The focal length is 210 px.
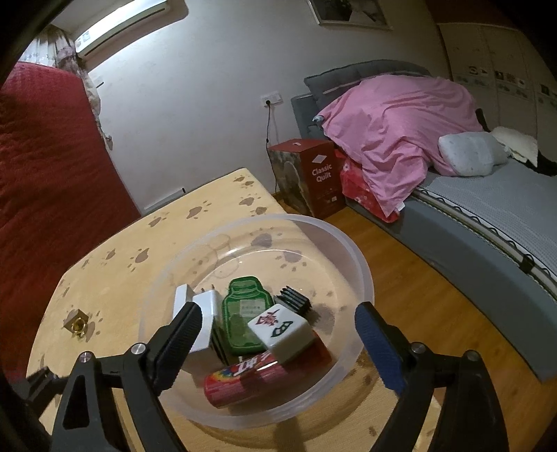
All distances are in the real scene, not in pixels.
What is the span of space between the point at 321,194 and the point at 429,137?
0.82 meters

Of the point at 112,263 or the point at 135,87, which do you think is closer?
the point at 112,263

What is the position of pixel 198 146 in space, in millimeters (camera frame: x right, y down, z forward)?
(-646, -787, 1504)

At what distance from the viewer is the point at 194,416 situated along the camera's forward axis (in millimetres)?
102

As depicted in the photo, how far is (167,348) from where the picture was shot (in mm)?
70

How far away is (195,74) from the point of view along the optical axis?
117.9cm

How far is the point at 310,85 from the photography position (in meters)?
1.32

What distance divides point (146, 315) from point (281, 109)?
5.986ft

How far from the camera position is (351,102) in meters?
1.19

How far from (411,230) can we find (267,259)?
999mm

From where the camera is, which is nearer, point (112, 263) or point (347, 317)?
point (347, 317)

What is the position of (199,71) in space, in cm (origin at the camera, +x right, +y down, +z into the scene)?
(-61.7, -135.2, 117.5)

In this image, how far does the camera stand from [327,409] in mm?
115

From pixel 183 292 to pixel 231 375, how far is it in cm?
10.9

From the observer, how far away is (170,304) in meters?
0.23

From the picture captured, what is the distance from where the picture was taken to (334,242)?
0.670ft

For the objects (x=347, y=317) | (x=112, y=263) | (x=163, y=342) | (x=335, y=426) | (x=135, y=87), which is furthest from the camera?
(x=135, y=87)

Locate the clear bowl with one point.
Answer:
(348, 250)
